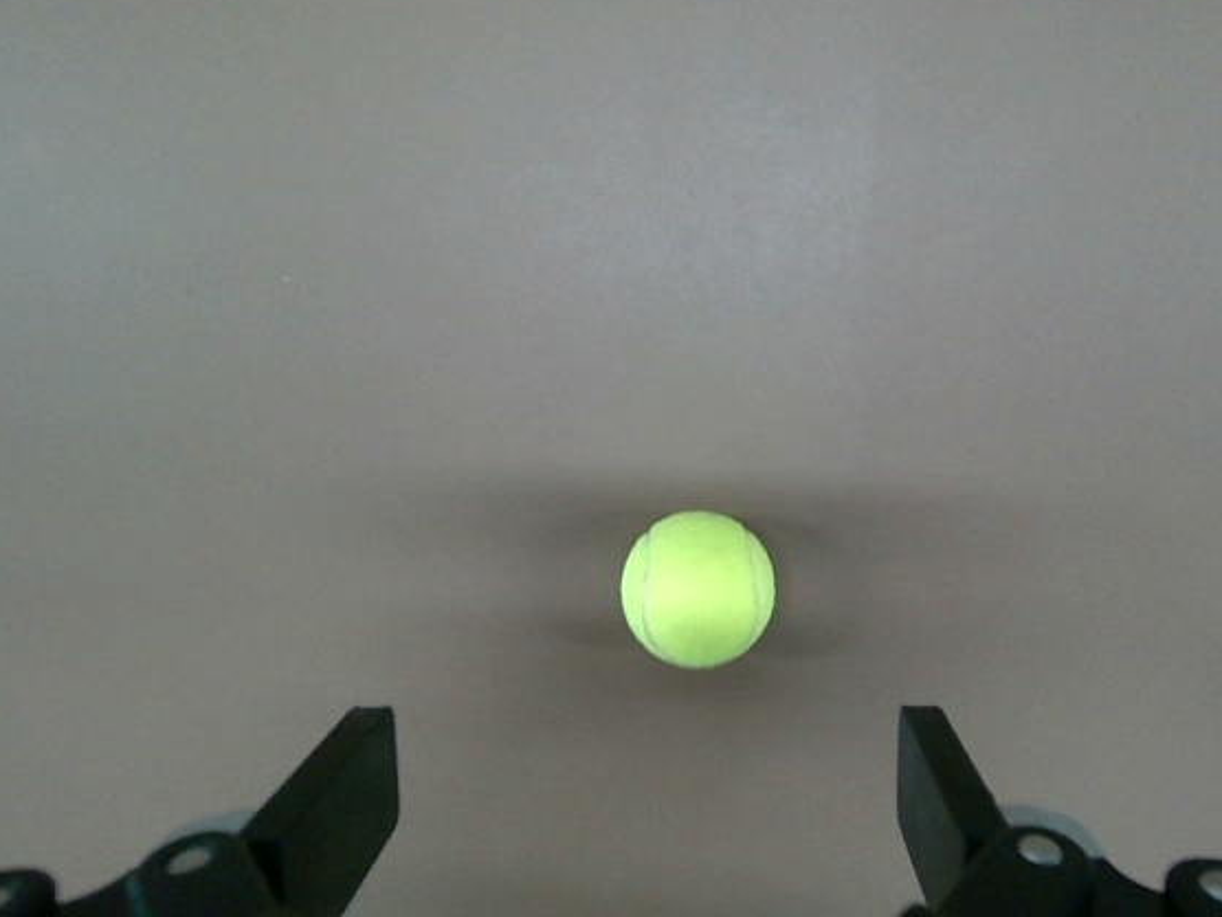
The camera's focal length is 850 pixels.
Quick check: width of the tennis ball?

approximately 2.5 in

